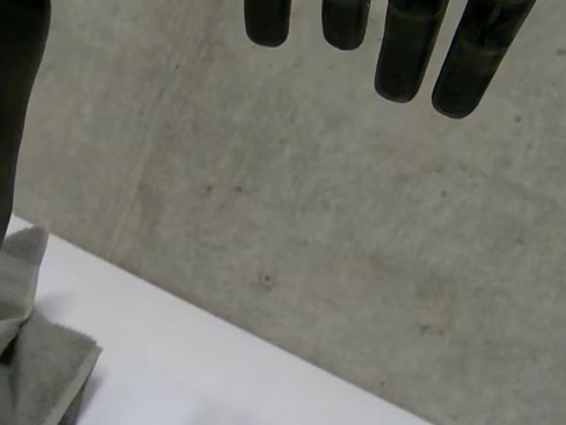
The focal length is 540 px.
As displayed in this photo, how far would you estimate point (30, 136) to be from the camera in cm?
70.7

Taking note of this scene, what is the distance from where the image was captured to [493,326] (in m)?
0.640

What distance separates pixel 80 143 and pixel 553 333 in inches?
24.61

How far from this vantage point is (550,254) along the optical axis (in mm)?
618

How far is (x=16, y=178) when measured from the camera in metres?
0.721

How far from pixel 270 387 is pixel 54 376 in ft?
0.900

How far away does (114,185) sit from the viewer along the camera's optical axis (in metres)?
0.697

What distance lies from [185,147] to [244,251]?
15.2 centimetres

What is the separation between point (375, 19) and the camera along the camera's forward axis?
0.608 m

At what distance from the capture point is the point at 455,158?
619mm

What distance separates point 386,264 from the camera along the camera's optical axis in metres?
0.651

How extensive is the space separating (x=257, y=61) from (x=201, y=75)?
7.1 centimetres

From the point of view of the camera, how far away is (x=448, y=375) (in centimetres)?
65.8

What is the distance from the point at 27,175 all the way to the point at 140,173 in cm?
17.0

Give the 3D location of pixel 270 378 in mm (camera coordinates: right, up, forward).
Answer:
(-14, -190, 608)

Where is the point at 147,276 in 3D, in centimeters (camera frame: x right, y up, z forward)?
(-18.3, -8.6, 70.8)

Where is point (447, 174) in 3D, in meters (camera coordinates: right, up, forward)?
(0.185, 0.043, 0.623)

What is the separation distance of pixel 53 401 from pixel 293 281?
0.364 m
